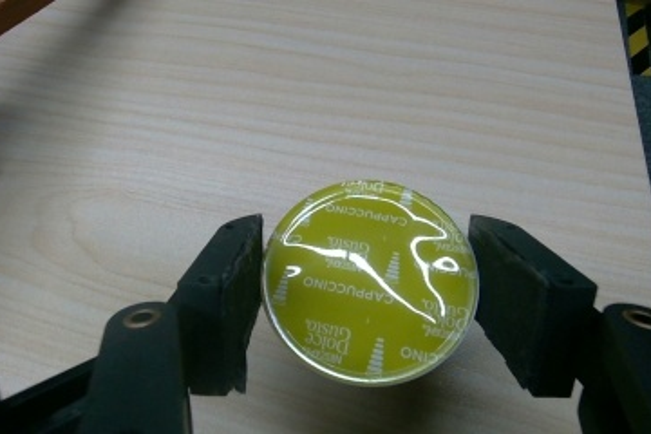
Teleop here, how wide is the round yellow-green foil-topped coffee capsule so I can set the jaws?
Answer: 0.045 m.
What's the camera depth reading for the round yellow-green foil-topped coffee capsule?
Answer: 0.081 m.
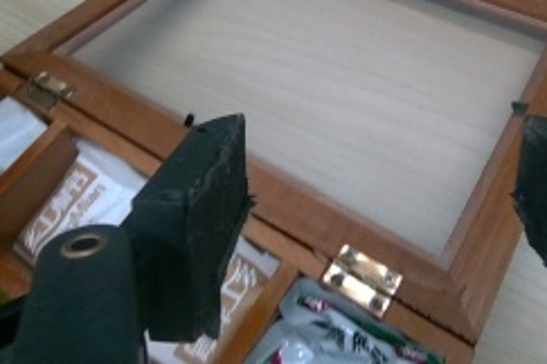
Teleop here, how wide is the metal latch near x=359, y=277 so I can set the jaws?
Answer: 0.016 m.
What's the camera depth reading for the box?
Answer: 0.283 m.
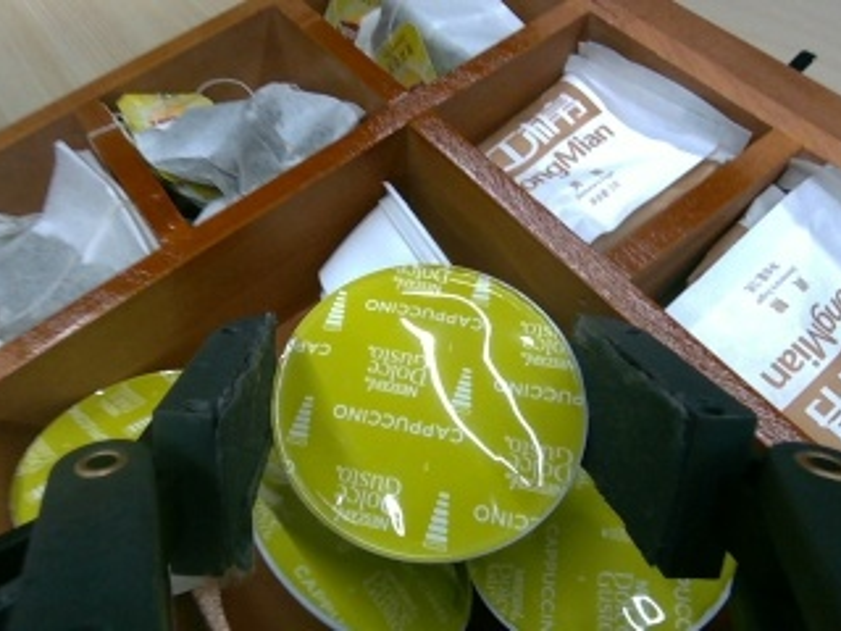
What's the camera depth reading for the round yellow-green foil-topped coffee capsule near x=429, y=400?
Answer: 0.082 m.
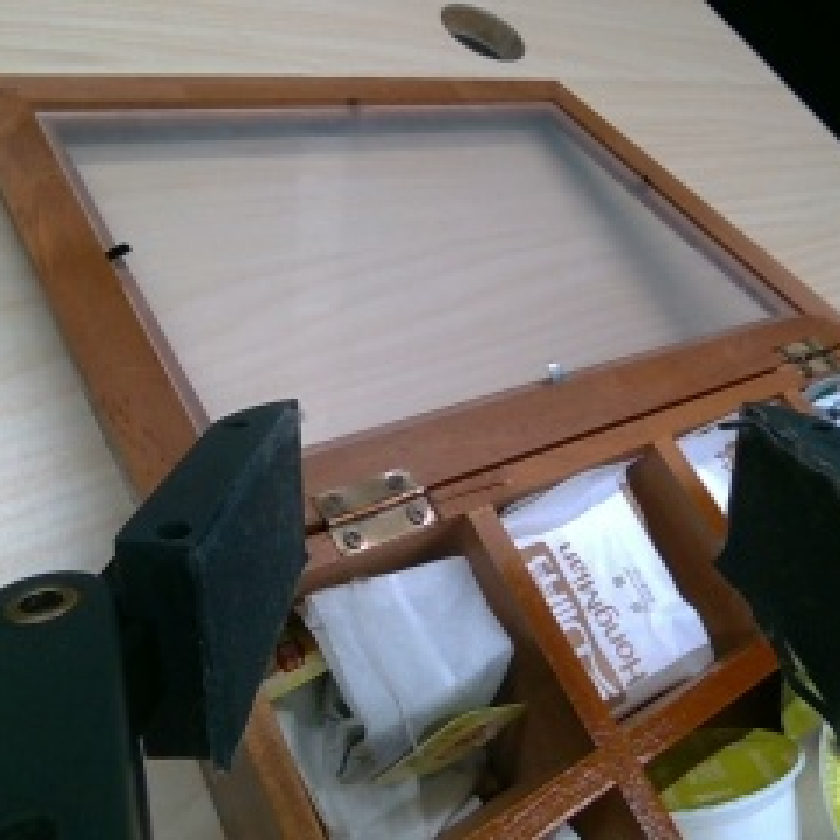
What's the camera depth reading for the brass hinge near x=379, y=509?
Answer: 0.165 m.
